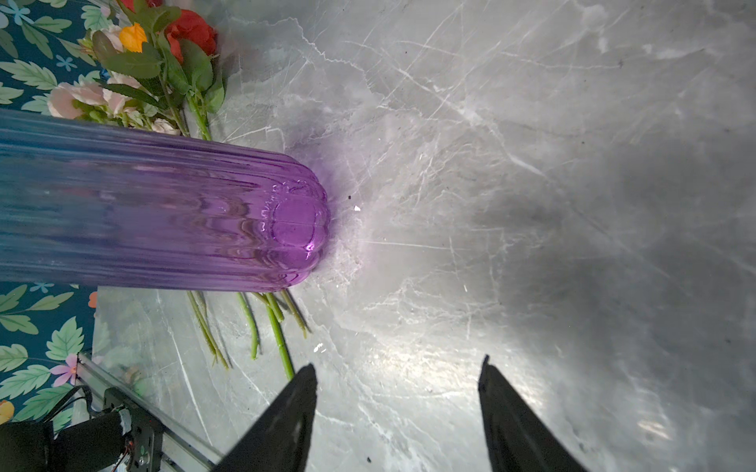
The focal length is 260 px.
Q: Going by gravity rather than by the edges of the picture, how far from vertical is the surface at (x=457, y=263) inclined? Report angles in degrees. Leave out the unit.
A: 90
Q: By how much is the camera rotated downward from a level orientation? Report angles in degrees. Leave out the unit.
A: 56
